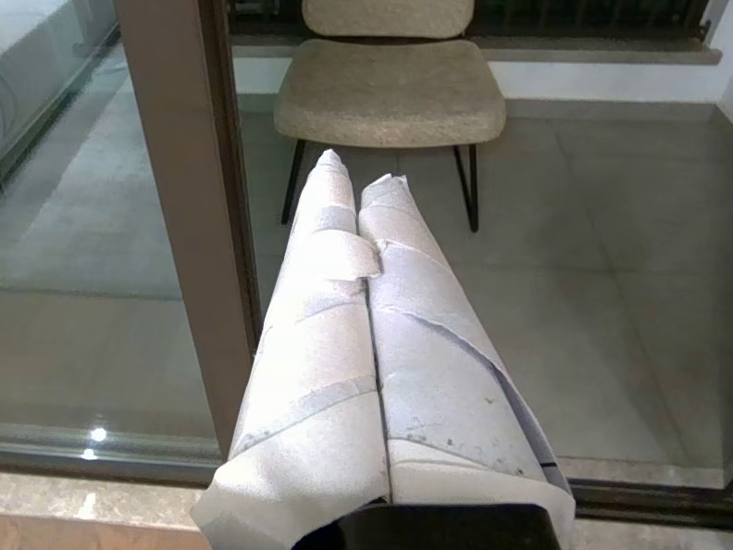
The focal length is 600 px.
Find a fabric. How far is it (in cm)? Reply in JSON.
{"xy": [370, 94], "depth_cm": 159.4}
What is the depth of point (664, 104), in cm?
206.9
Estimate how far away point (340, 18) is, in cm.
181.1
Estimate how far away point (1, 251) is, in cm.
81.1
